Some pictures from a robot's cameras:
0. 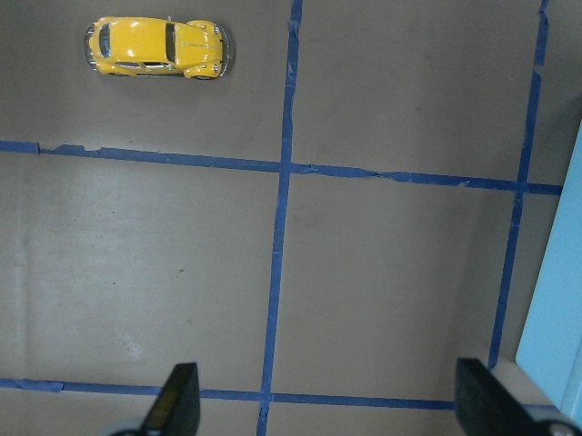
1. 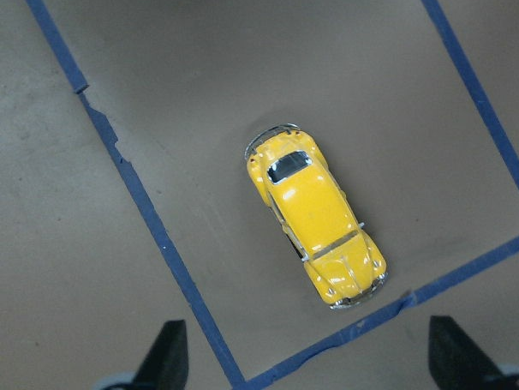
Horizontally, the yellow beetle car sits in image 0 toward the left.
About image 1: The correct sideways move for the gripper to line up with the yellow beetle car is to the right.
